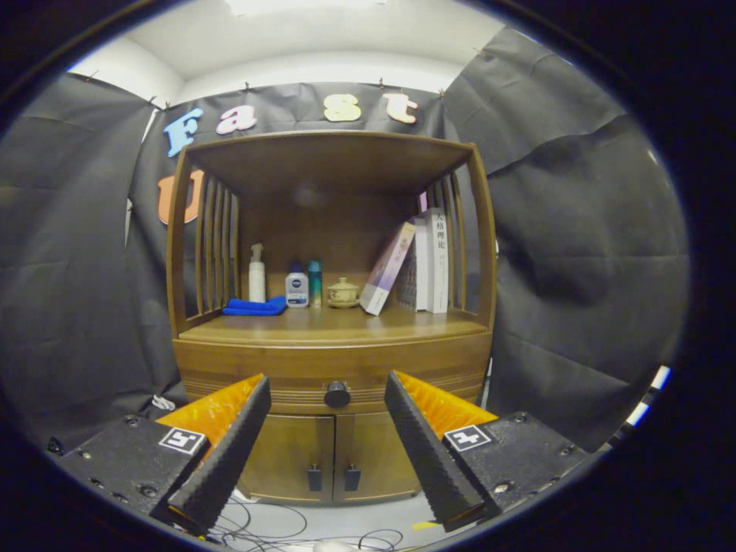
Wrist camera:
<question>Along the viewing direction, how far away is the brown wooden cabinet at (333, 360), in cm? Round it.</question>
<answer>It's about 34 cm away.</answer>
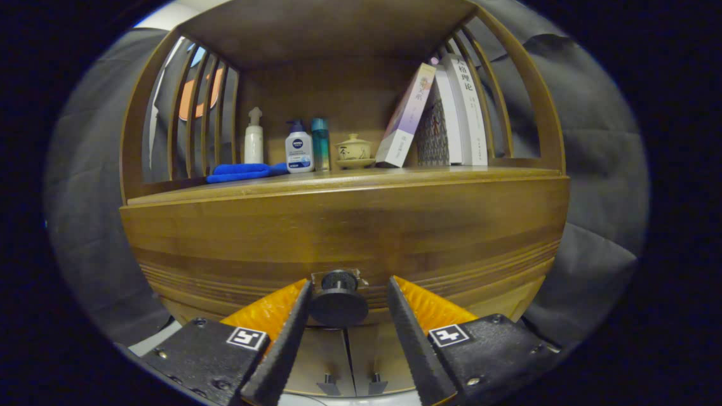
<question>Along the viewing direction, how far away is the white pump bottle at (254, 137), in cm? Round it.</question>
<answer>It's about 40 cm away.</answer>
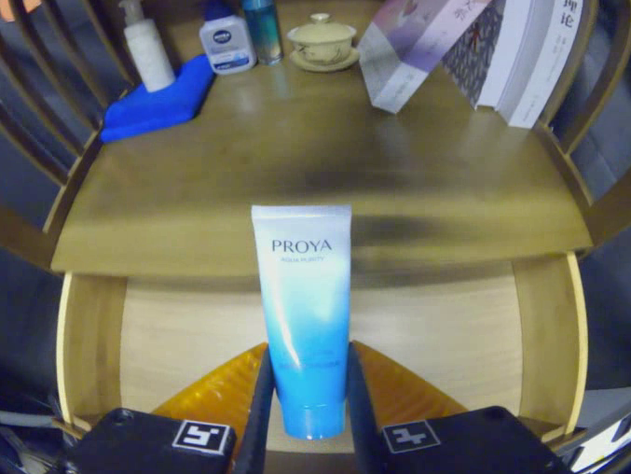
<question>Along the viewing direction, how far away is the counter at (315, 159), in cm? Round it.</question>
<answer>It's about 25 cm away.</answer>
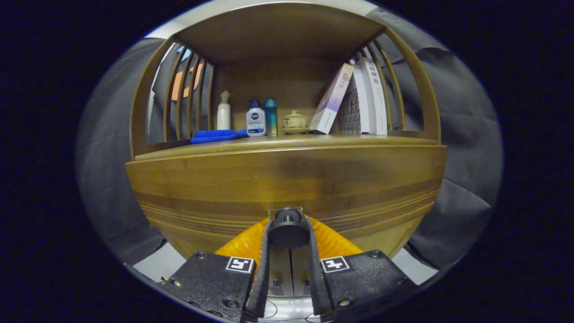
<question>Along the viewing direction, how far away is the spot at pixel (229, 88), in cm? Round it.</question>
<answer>It's about 42 cm away.</answer>
